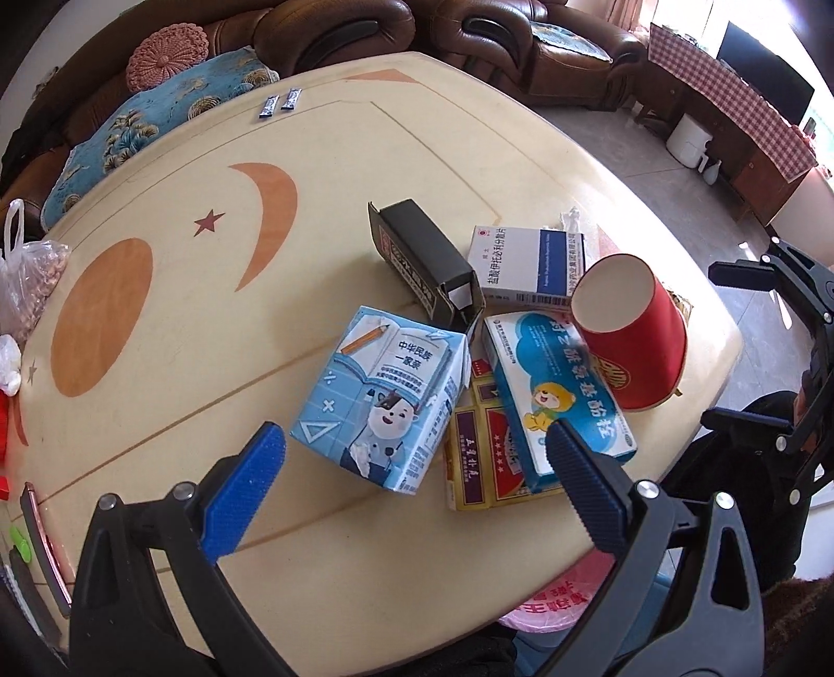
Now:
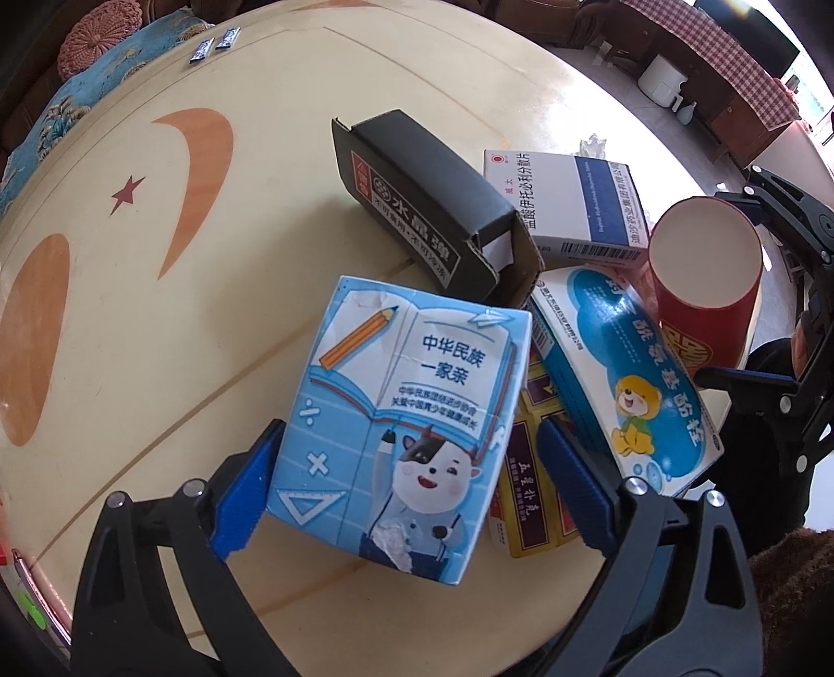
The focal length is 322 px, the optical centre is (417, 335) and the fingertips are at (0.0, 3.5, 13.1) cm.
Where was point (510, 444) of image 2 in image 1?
[461, 425]
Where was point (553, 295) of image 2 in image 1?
[504, 329]
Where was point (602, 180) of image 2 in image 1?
[557, 248]
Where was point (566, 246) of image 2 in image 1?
[519, 296]
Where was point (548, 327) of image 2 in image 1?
[494, 348]
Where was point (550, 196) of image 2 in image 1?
[514, 260]
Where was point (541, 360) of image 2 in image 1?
[491, 372]
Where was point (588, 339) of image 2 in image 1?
[521, 357]
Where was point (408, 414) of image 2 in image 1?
[383, 381]
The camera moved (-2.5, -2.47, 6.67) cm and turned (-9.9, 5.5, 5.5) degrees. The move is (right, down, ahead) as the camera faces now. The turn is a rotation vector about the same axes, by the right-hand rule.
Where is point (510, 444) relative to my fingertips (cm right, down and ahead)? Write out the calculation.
In image 1: (461, 425)
Lens distortion: small
Corrected for the turn = (461, 425) rotated by (9.9, -5.5, -5.5) degrees = (434, 364)
Shift in y = 364 − 444 = -80 px
Pixels from centre = 364 − 335 = 29 px
Depth = (focal length × move down − pixels from centre × move ahead) ÷ shift = (322 × (-2.47) − 29 × 6.67) ÷ (-80) = (-795.34 − 193.43) ÷ (-80) = -988.77 ÷ (-80) = 12.4 cm
Right of the camera ≈ 3.8 cm
Down from the camera ≈ 4.5 cm
Offset = (right, down, depth) − fingertips = (3.8, 4.5, 12.4) − (0.0, 3.5, 13.1) = (3.8, 1.0, -0.7) cm
Between the fingers? maybe
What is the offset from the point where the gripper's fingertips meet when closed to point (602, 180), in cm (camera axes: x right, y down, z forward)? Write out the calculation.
In image 1: (557, 248)
Lens distortion: too large to triangulate
Depth ≈ 13.2 cm
Right of the camera ≈ 9.6 cm
Down from the camera ≈ -8.0 cm
Offset = (right, down, depth) − fingertips = (9.6, -8.0, 13.2) − (0.0, 3.5, 13.1) = (9.6, -11.5, 0.1) cm
Between the fingers? no
